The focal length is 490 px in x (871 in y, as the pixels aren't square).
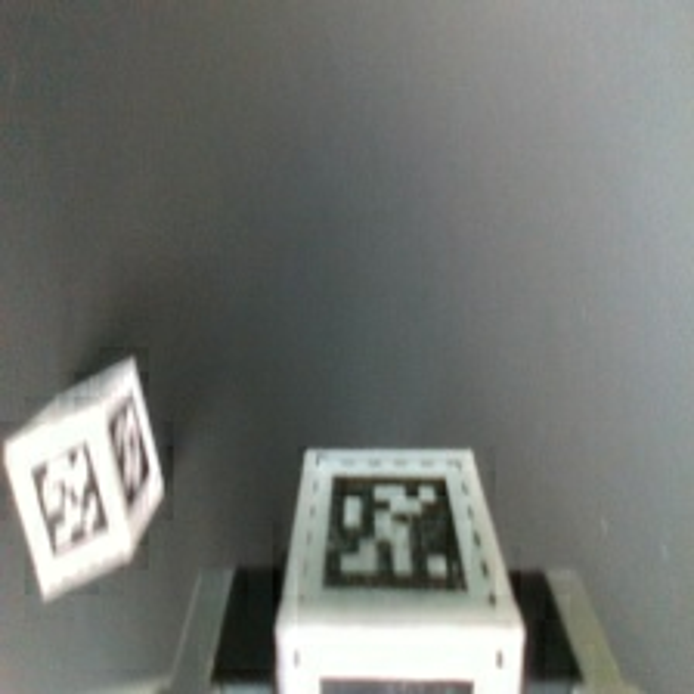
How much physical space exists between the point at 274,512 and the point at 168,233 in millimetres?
70

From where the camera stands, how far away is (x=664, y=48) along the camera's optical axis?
0.169 metres

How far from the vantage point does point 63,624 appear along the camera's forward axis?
19.4cm

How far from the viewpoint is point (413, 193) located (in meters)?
0.174

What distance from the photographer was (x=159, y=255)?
175 mm

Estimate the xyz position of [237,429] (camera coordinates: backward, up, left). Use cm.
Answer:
(-18.5, -1.9, 4.3)

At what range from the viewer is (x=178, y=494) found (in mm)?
188

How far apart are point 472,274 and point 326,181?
0.184 ft

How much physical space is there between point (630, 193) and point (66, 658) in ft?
0.780

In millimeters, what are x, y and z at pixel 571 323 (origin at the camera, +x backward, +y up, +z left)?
(-182, 4, -81)

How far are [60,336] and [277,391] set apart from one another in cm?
7.9

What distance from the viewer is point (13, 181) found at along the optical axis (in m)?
0.171

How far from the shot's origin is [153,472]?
182 mm

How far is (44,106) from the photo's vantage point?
16.8cm

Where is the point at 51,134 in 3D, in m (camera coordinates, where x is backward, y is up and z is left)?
(-0.169, 0.040, 0.103)

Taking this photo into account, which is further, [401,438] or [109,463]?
[401,438]

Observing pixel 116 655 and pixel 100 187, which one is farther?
pixel 116 655

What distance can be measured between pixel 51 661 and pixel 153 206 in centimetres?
11.4

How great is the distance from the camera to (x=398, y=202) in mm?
175

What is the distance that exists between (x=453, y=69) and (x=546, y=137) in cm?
3.6
